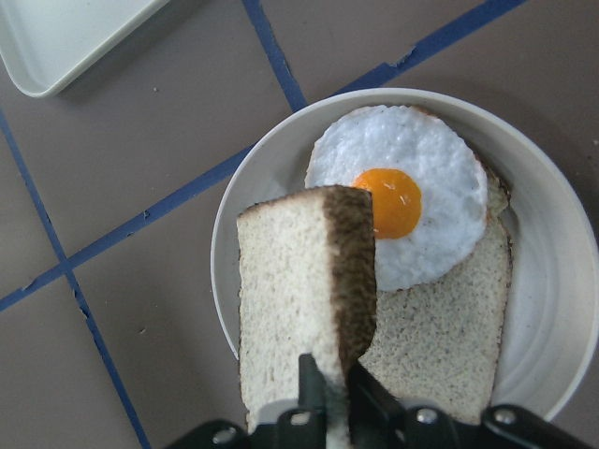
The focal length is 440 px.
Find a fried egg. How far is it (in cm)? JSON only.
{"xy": [394, 152], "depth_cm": 20.6}
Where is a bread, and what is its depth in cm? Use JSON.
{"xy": [306, 242], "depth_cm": 15.0}
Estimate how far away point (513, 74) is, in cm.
20.5
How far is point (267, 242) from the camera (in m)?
0.177
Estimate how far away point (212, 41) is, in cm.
26.7
